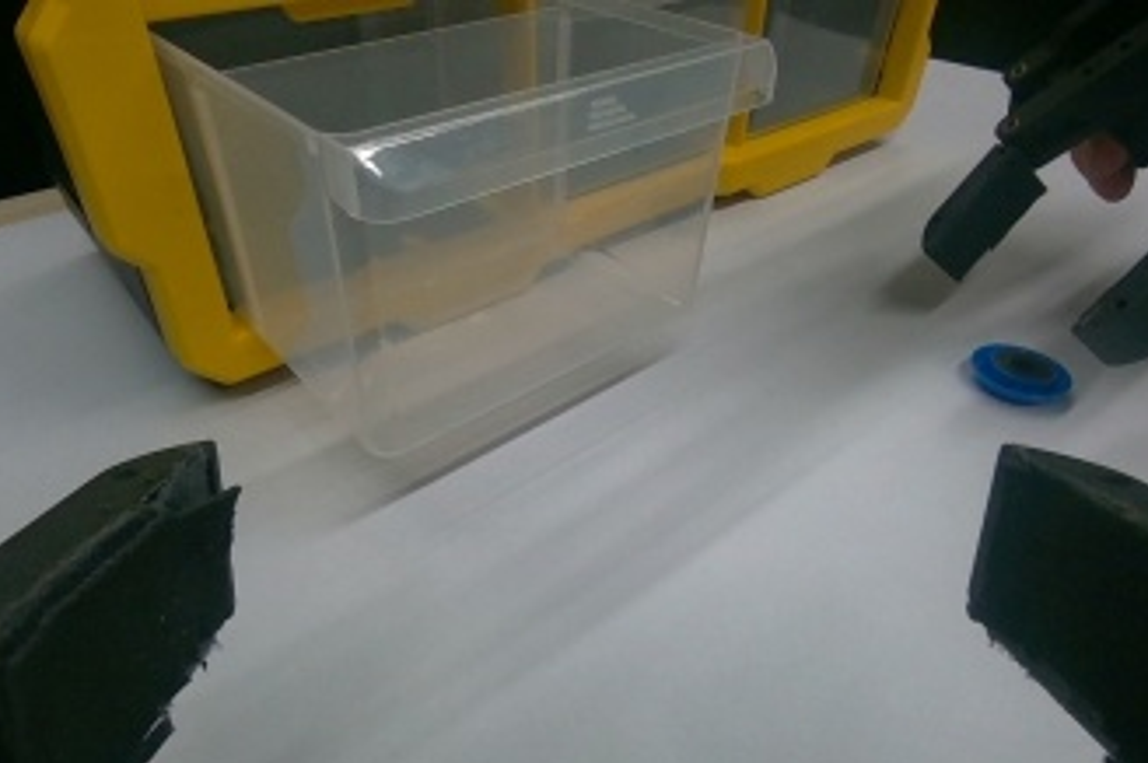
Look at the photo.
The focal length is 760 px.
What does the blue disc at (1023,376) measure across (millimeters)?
Just about 30 mm.

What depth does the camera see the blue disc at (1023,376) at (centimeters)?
It's roughly 24 cm from the lens.

